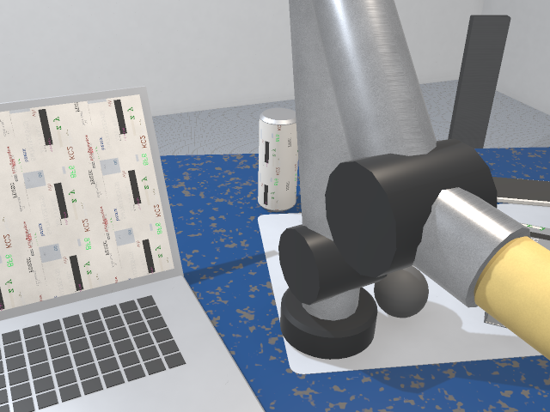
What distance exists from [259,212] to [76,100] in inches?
11.66

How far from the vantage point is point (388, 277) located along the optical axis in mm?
630

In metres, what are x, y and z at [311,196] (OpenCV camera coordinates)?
(0.033, -0.008, 0.548)

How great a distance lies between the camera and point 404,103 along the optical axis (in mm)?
389

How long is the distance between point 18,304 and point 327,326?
312 millimetres

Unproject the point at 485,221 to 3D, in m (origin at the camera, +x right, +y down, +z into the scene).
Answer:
(0.118, 0.008, 0.344)

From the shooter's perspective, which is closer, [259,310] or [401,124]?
[401,124]

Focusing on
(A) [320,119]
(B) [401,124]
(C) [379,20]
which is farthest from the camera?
(A) [320,119]

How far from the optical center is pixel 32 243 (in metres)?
0.63

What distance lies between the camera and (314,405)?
54.5cm

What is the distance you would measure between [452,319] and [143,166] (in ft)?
1.22

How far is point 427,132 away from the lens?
0.39m

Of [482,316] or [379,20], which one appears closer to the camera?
[379,20]

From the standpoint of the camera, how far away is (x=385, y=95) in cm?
39.0

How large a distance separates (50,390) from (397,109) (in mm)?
383

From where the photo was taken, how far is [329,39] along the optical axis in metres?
0.42

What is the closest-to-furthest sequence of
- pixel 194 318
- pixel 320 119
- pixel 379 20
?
pixel 379 20 < pixel 320 119 < pixel 194 318

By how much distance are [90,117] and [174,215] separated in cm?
21.5

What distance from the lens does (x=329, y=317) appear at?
59.1 centimetres

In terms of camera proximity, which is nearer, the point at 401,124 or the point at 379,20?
the point at 401,124

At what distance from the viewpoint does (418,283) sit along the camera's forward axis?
62.4 cm

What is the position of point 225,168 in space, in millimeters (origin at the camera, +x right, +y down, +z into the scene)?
(-77, -58, 954)

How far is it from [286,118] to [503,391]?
0.41 meters
